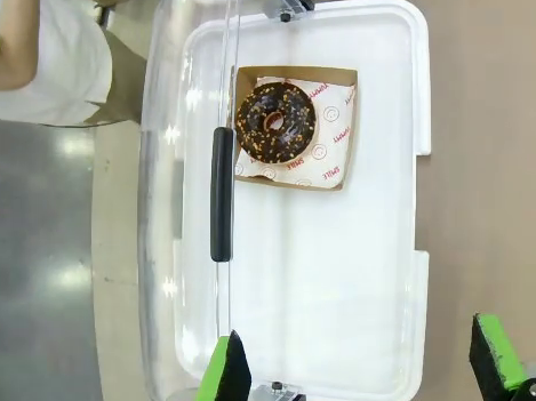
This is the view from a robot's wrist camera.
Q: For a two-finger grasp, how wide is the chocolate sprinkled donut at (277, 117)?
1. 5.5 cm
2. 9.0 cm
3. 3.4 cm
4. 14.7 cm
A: 2.
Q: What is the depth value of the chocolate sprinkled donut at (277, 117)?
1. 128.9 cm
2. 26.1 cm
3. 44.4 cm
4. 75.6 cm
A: 3.
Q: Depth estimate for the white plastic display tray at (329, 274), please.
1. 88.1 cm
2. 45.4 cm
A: 2.
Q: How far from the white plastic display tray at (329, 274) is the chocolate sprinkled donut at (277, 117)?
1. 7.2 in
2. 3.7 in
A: 1.
